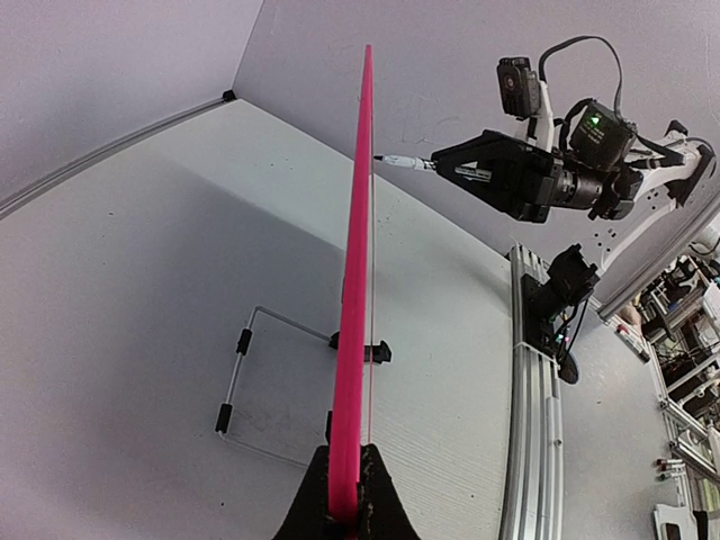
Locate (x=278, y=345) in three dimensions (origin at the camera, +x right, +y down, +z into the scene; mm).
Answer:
(-80, 92, 414)

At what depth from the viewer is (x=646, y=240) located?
691 millimetres

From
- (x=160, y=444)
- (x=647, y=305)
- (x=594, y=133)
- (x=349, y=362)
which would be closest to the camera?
(x=349, y=362)

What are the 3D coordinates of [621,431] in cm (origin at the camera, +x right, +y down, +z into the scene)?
(51.2, 31.7, 55.0)

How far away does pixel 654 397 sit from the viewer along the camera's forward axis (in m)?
0.684

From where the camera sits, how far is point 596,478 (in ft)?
1.476

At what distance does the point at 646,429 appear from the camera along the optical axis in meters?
0.590

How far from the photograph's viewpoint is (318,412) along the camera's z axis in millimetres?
379

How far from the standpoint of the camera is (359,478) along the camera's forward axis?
0.073 m

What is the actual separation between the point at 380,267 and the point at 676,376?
2.511 metres

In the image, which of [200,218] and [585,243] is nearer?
[200,218]

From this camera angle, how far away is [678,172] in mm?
376

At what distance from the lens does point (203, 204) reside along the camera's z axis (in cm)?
51.7

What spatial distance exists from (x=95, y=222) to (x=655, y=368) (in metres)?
1.257

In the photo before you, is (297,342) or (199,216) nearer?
(297,342)

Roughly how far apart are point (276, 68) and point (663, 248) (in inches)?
38.62

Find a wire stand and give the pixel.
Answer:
(244, 342)

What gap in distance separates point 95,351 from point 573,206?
0.514 m
